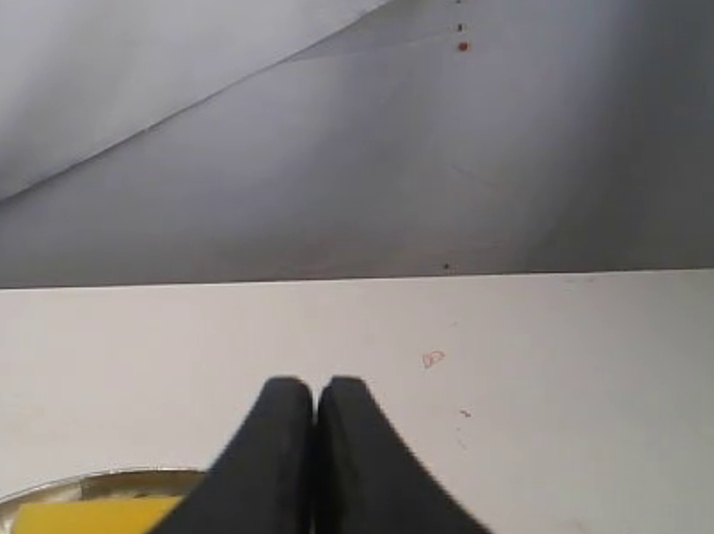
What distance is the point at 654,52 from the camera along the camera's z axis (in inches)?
34.75

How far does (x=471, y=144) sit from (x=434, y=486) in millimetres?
862

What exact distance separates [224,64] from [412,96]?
0.198 metres

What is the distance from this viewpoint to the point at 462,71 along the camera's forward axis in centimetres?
89.7

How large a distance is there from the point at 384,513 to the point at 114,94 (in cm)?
88.8

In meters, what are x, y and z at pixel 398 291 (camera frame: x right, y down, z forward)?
(0.033, 0.020, 0.700)

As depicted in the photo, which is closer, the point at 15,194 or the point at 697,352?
the point at 697,352

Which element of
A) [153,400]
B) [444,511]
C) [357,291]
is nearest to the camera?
[444,511]

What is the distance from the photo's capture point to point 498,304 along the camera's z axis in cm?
67.4

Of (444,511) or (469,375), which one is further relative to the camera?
(469,375)

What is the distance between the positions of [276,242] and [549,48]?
35.6 centimetres

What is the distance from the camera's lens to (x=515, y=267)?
0.988 meters

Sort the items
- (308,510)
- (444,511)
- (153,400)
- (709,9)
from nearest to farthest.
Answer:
(444,511) → (308,510) → (153,400) → (709,9)

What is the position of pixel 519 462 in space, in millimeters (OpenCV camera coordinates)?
(89, 107, 493)

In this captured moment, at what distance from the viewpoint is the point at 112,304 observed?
0.690 meters

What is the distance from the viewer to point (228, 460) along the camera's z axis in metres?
0.096

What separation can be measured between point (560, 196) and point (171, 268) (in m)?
0.439

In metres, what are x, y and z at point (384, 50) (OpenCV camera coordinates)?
(0.028, -0.221, 0.889)

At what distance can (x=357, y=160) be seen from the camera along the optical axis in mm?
944

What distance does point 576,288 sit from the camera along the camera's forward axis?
69.7 cm

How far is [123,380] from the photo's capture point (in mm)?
582

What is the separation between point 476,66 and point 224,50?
0.258m

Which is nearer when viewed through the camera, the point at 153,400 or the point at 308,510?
the point at 308,510
